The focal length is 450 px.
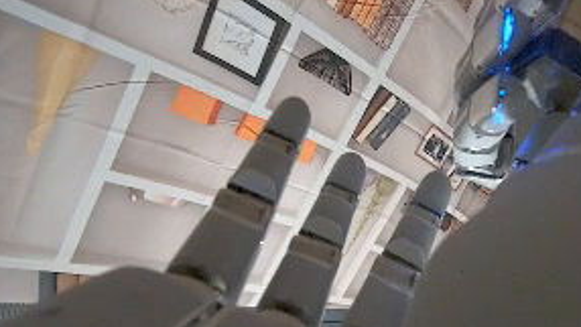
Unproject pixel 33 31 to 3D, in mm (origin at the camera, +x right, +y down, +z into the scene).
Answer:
(-272, -128, 601)

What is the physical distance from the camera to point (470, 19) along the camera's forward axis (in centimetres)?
85.3

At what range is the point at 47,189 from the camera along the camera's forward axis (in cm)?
68.2

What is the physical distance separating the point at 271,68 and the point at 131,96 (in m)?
0.194

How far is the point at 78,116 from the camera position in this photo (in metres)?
0.657

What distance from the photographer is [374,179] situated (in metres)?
0.928

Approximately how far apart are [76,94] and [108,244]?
22.0 cm

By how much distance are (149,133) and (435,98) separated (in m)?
0.531

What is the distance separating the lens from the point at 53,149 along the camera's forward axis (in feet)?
2.172

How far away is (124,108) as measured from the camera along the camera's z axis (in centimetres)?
67.4

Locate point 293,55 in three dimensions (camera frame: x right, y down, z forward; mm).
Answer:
(13, -148, 735)

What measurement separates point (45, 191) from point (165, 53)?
0.231 metres

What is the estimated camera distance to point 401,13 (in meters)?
0.784

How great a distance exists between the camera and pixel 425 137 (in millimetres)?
935

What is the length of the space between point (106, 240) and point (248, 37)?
1.153ft

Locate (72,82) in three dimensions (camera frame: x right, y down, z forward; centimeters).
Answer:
(-25.1, -8.4, 63.7)

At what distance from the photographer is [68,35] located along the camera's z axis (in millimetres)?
615
